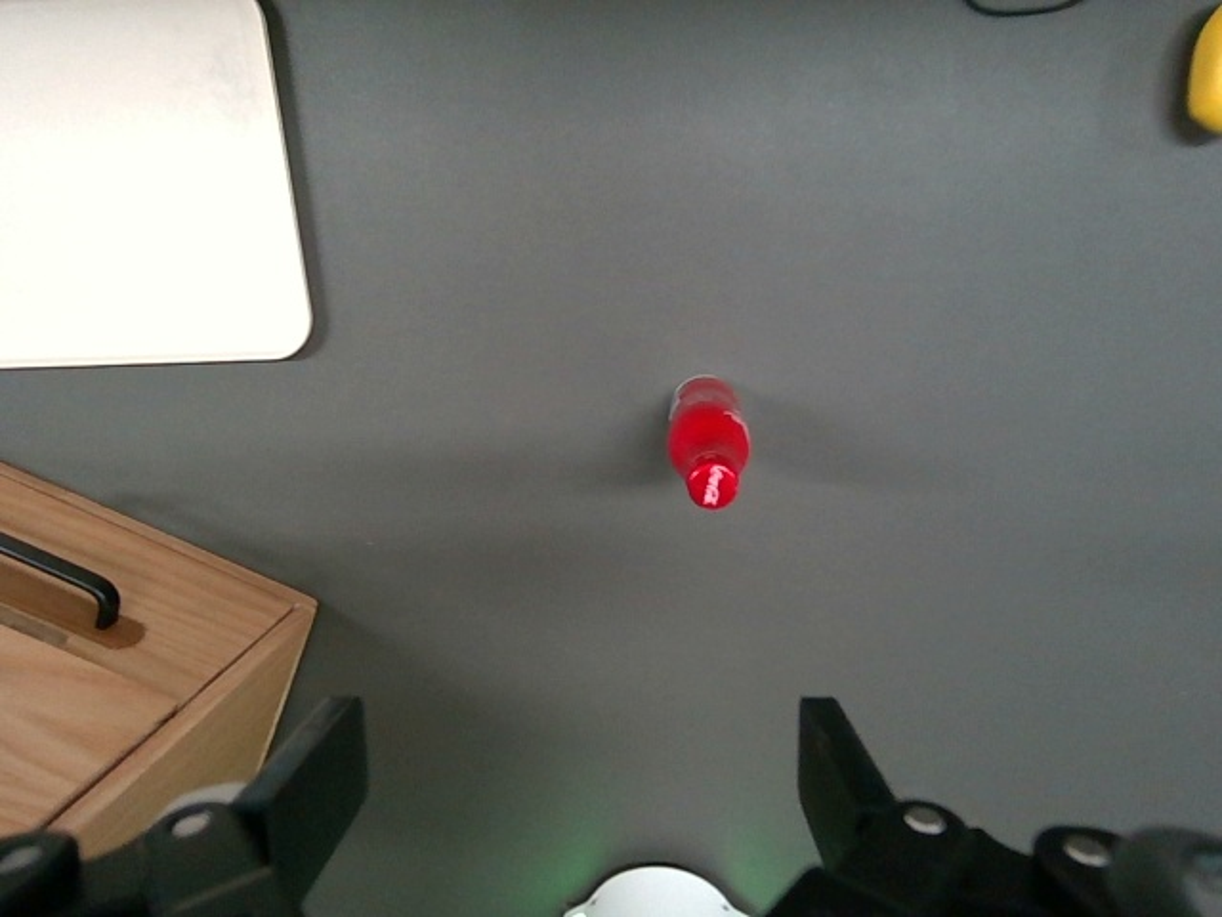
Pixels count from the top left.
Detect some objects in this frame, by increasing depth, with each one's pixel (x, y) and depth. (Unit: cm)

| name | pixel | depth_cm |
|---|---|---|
| red plastic bottle | [709, 442] | 42.5 |
| wooden drawer box | [102, 730] | 44.0 |
| white rectangular board | [147, 214] | 56.2 |

